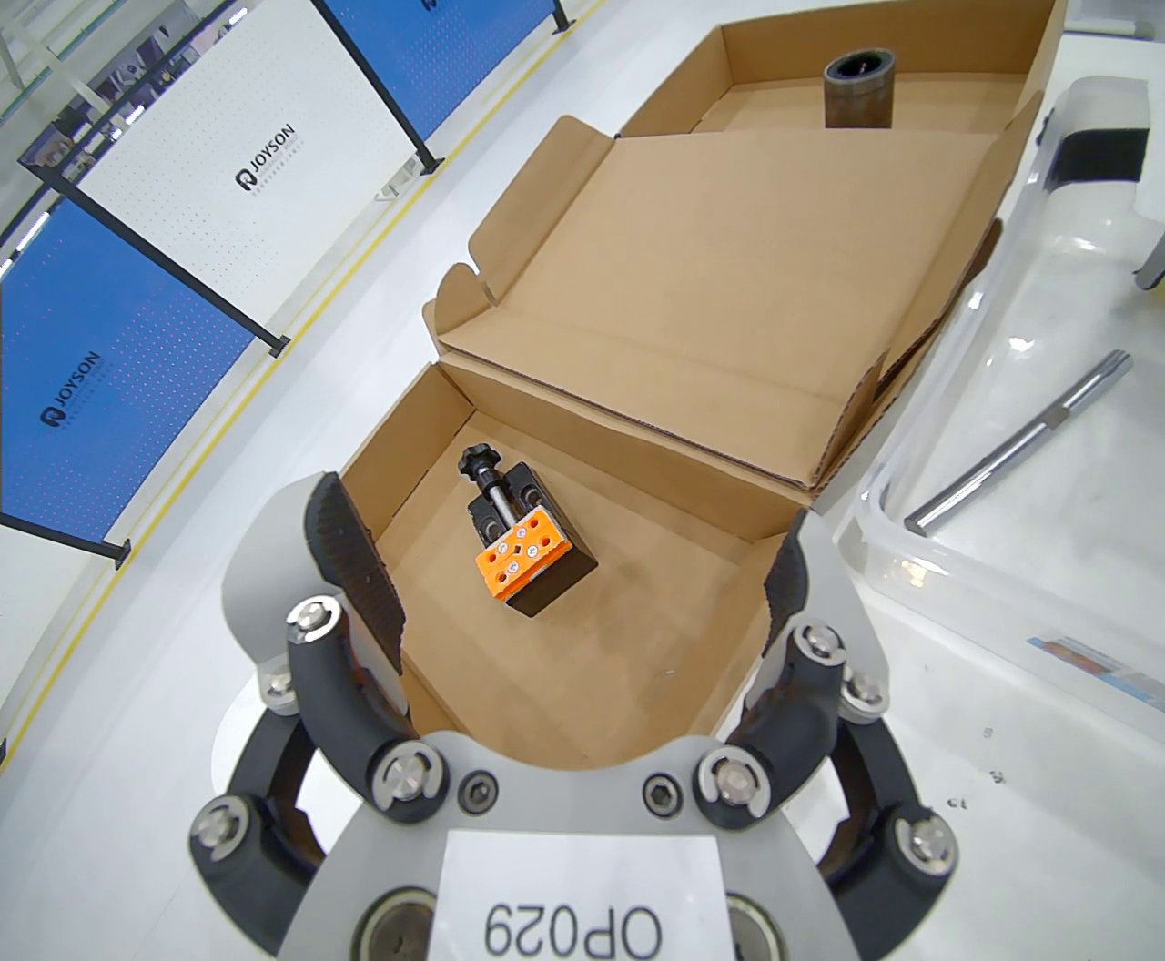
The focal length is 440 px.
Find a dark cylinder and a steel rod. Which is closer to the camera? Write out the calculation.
Dark cylinder: pixel (856, 89), depth: about 30.1 cm
Steel rod: pixel (1020, 446), depth: about 20.9 cm
Depths: 20.9 < 30.1
Closer: steel rod
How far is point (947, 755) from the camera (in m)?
0.177
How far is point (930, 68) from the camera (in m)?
0.360
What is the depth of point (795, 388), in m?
0.230
